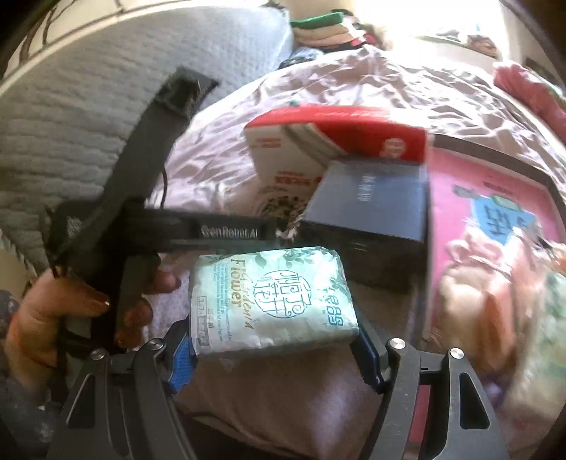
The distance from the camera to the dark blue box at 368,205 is 122 mm.
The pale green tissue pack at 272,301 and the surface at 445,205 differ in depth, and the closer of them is the pale green tissue pack at 272,301.
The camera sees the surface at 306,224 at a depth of 134 mm.
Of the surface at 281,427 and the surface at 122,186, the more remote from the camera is the surface at 281,427.
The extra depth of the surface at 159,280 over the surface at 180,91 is 31 mm.
